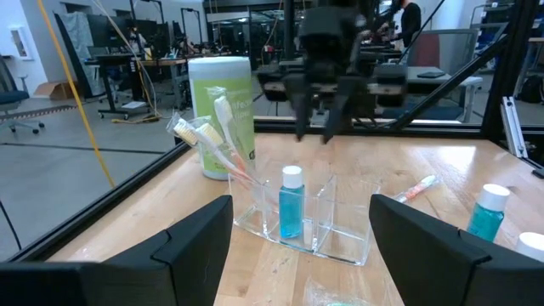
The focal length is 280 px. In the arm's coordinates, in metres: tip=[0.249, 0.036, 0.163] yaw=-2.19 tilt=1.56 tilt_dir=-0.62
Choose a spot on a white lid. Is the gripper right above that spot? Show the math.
White lid: pixel (494, 195)
Spot straight below the gripper: below the picture
Gap right in the picture ~ 0.200 m
Gap up in the picture ~ 0.139 m
Picture right, in the arm's axes = (cos(yaw), sin(yaw)) = (cos(-2.19), sin(-2.19)) = (-0.580, -0.814)
Picture up, in the arm's axes = (-sin(yaw), cos(yaw)) = (0.814, -0.580)
Move = gap right * picture right + gap up * picture up = 0.200 * (-0.580, -0.814) + 0.139 * (0.814, -0.580) = (-0.003, -0.243) m
Target = tip + move = (0.249, 0.036) + (-0.003, -0.243) = (0.246, -0.207) m
Length of the move = sqrt((-0.003)**2 + (-0.243)**2) = 0.243 m
Lined up (within 0.02 m)? 0.243 >= 0.02, so no
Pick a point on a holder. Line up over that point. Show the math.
Holder: pixel (337, 232)
Spot straight below the gripper: below the picture
Gap right in the picture ~ 0.068 m
Gap up in the picture ~ 0.219 m
Picture right, in the arm's axes = (cos(yaw), sin(yaw)) = (cos(-2.19), sin(-2.19)) = (-0.580, -0.814)
Picture up, in the arm's axes = (-sin(yaw), cos(yaw)) = (0.814, -0.580)
Move = gap right * picture right + gap up * picture up = 0.068 * (-0.580, -0.814) + 0.219 * (0.814, -0.580) = (0.139, -0.182) m
Target = tip + move = (0.249, 0.036) + (0.139, -0.182) = (0.388, -0.146) m
Length of the move = sqrt(0.139**2 + (-0.182)**2) = 0.229 m
Already lined up (within 0.02 m)? 0.229 >= 0.02, so no
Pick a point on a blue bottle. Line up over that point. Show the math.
Blue bottle: pixel (291, 190)
Spot straight below the gripper: below the picture
Gap right in the picture ~ 0.007 m
Gap up in the picture ~ 0.211 m
Picture right, in the arm's axes = (cos(yaw), sin(yaw)) = (cos(-2.19), sin(-2.19)) = (-0.580, -0.814)
Picture up, in the arm's axes = (-sin(yaw), cos(yaw)) = (0.814, -0.580)
Move = gap right * picture right + gap up * picture up = 0.007 * (-0.580, -0.814) + 0.211 * (0.814, -0.580) = (0.168, -0.128) m
Target = tip + move = (0.249, 0.036) + (0.168, -0.128) = (0.417, -0.092) m
Length of the move = sqrt(0.168**2 + (-0.128)**2) = 0.211 m
Already lined up (within 0.02 m)? 0.211 >= 0.02, so no
